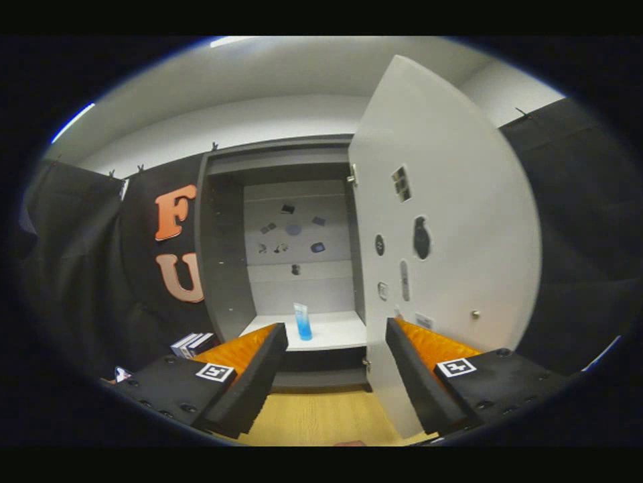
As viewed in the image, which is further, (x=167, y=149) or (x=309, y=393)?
(x=167, y=149)

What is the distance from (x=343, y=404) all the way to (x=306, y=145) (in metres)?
0.915

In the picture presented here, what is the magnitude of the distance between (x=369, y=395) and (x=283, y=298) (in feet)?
1.696

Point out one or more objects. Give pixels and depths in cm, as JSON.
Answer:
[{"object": "shelf", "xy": [336, 332], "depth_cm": 62.2}]

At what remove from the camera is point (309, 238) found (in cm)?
80.6

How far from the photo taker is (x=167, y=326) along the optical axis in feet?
3.009

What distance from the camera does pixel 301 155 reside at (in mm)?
576

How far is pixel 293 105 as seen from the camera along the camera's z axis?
1.330 metres

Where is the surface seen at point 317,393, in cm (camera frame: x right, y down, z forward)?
(-2.5, 59.7, 58.2)

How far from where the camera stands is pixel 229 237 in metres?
0.667

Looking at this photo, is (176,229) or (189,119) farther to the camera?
(189,119)

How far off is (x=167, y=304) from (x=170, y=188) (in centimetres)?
73.3

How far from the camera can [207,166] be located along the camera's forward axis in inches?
21.31

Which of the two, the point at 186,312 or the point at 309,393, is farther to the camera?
the point at 186,312

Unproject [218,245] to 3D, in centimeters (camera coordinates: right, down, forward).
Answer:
(-30.0, 1.0, 58.6)

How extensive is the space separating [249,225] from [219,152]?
343 millimetres

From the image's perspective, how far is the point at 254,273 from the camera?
2.607 ft

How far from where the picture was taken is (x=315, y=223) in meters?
0.808
